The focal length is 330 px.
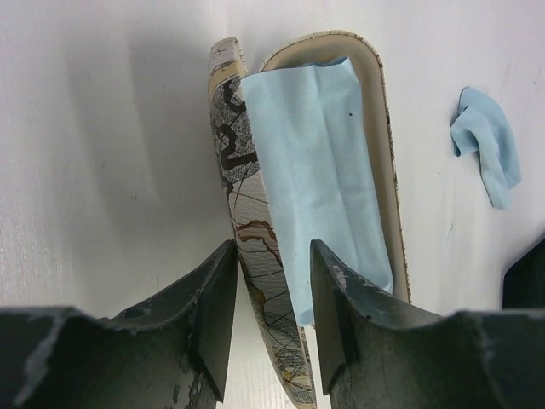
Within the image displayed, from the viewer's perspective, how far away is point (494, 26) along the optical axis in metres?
0.311

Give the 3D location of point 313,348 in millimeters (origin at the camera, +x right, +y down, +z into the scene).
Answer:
(23, 92, 209)

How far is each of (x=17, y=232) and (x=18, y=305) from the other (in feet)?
0.087

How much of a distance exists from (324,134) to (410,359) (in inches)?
5.06

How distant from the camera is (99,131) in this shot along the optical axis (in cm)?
12.7

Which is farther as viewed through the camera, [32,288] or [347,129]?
[347,129]

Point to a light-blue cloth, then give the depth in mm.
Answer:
[485,145], 291 mm

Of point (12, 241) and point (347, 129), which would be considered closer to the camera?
point (12, 241)

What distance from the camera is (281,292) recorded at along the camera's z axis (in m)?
0.121

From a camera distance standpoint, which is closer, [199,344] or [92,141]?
[199,344]

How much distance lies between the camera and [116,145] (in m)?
0.131

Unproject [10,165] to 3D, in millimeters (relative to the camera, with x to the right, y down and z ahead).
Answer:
(-91, -13, 112)

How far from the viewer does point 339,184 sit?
16.9cm

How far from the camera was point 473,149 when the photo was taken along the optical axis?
0.297 m

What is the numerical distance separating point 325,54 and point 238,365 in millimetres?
159

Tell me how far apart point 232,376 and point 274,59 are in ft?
0.525

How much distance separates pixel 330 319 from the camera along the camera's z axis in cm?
8.6

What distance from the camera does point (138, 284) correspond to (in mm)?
141
